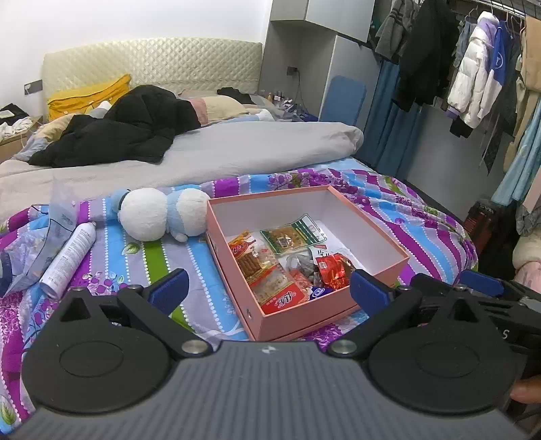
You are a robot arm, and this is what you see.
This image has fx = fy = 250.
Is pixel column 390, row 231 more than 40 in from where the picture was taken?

no

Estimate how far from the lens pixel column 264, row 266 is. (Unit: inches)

Its depth is about 19.0 in.

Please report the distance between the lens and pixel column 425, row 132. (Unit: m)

2.080 m or so.

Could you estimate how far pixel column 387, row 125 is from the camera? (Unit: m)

Around 2.286 m.

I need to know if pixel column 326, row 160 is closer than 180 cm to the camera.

yes

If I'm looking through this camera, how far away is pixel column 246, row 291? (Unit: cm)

The camera is 37.6 cm from pixel column 246, row 291.

